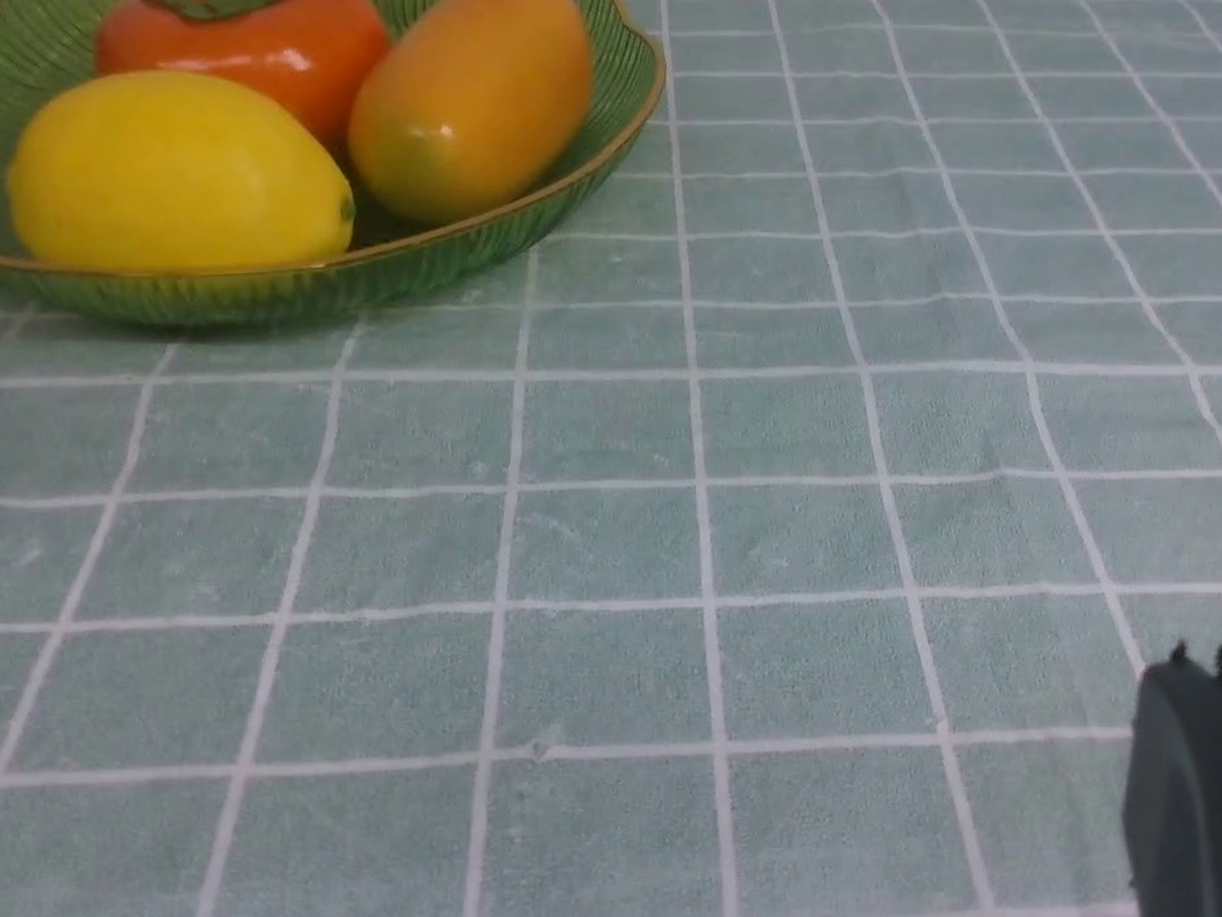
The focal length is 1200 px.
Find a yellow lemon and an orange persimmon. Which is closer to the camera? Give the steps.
Yellow lemon: pixel (171, 176), depth ≈ 31.8 cm
Orange persimmon: pixel (277, 27), depth ≈ 37.5 cm
Depths: 31.8 < 37.5
Closer: yellow lemon
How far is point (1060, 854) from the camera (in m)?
0.238
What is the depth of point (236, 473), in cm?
30.8
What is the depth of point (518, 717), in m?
0.256
